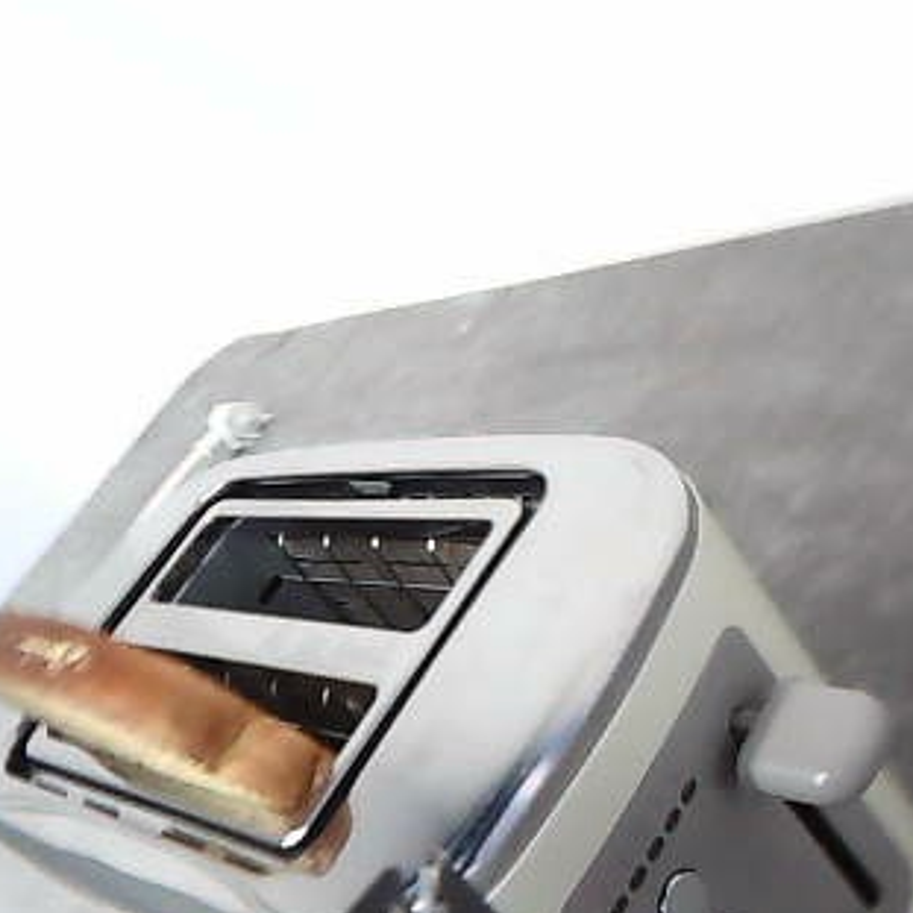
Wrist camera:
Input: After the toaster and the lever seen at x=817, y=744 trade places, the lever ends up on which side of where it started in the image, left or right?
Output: left
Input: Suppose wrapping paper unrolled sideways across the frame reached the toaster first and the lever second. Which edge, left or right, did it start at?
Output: left
